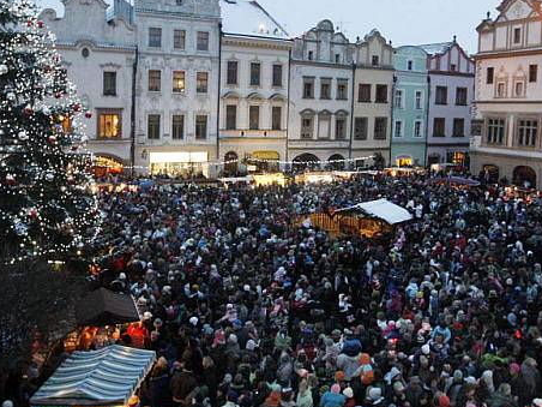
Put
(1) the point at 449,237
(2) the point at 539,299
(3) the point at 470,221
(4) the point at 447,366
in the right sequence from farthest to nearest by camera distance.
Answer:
1. (3) the point at 470,221
2. (1) the point at 449,237
3. (2) the point at 539,299
4. (4) the point at 447,366

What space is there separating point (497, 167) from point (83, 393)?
34.2 meters

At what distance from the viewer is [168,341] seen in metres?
11.0

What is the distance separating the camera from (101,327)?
11876 mm

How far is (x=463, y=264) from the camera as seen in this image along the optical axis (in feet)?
51.8

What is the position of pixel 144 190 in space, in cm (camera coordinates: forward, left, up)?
(2439, 551, 59)

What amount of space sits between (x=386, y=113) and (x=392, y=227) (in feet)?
76.6

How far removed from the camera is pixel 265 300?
13.1 m

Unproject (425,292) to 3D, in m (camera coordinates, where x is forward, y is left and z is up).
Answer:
(13.29, -3.55, -2.02)

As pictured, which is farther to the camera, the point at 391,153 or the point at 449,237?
the point at 391,153

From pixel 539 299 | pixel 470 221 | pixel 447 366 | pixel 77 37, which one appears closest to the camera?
pixel 447 366

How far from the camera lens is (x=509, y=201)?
83.8 ft

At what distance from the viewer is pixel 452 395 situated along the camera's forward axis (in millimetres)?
9137

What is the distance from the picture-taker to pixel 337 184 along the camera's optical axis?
29.7m

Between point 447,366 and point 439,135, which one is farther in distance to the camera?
point 439,135

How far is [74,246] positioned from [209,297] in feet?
11.2

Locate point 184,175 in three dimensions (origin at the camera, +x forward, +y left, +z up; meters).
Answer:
(32.67, 5.08, 1.64)

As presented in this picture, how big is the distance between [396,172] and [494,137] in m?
6.75

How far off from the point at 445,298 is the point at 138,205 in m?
12.2

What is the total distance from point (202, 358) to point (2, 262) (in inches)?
155

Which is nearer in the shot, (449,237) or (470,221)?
(449,237)

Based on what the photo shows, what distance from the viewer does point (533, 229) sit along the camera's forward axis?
1971cm

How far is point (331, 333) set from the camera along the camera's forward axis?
1150cm
